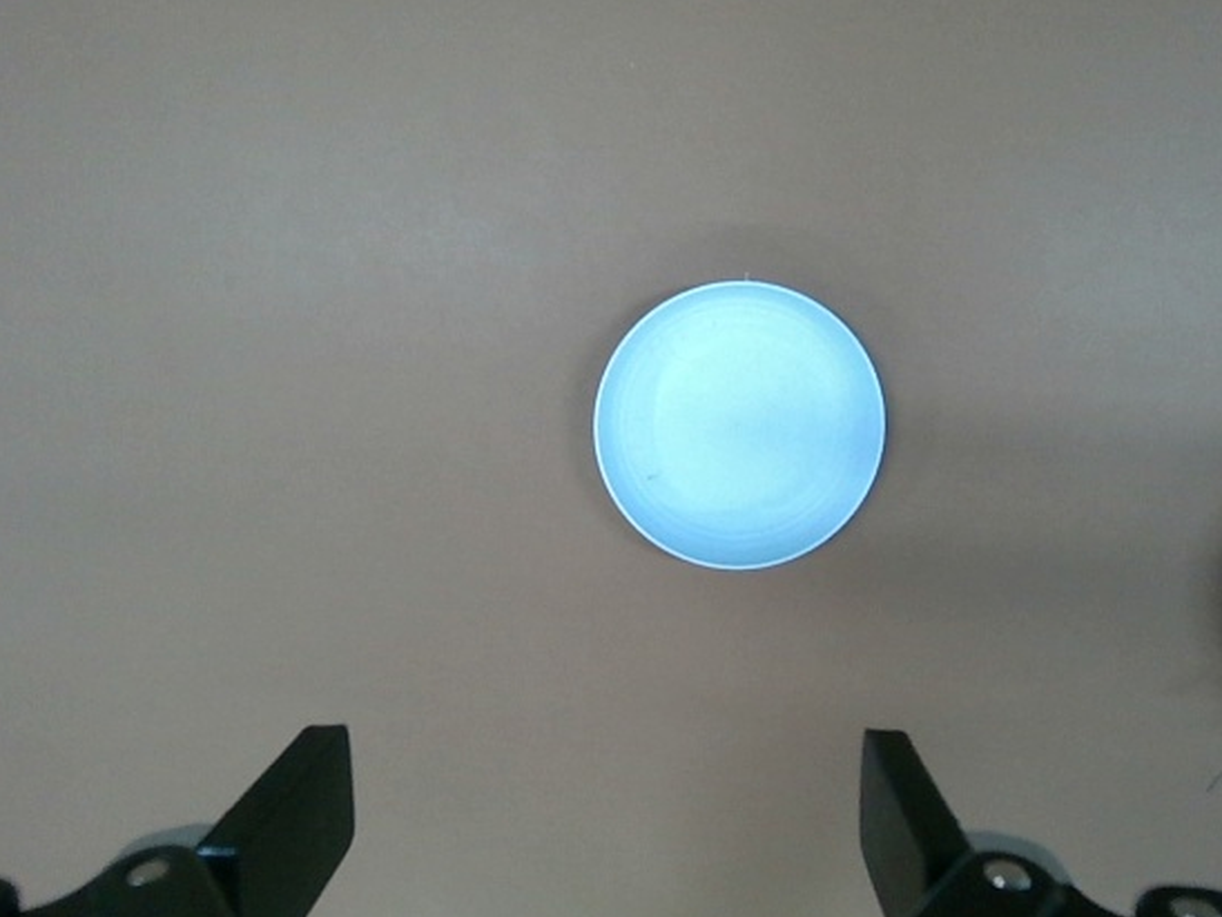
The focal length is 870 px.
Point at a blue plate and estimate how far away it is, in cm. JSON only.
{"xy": [741, 425], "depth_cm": 61.1}
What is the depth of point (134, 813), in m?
0.68
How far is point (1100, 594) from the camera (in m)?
0.63
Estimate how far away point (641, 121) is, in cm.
59.0
